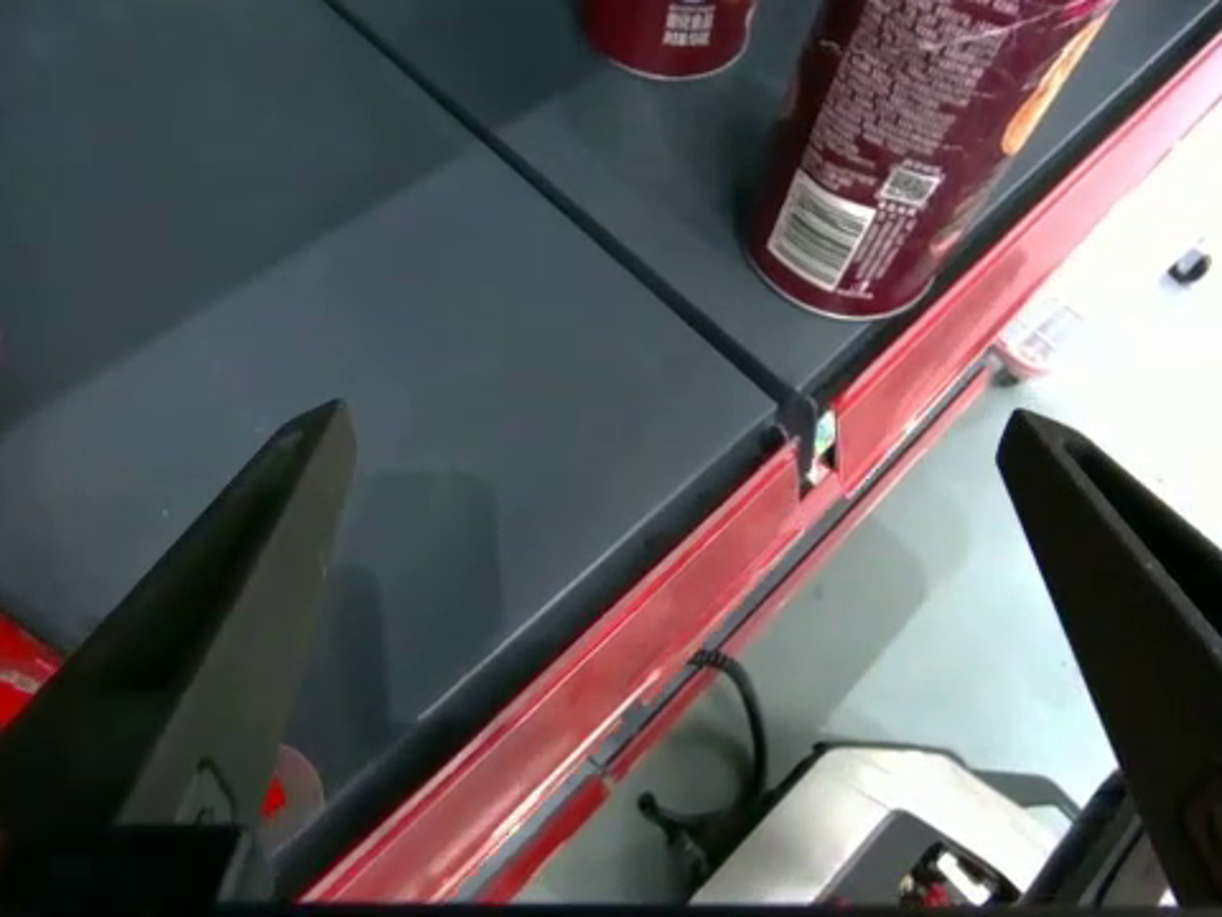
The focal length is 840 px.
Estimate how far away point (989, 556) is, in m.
1.327
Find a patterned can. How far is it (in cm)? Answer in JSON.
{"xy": [930, 75], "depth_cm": 19.6}
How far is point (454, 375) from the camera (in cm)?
24.1
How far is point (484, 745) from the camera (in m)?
0.202
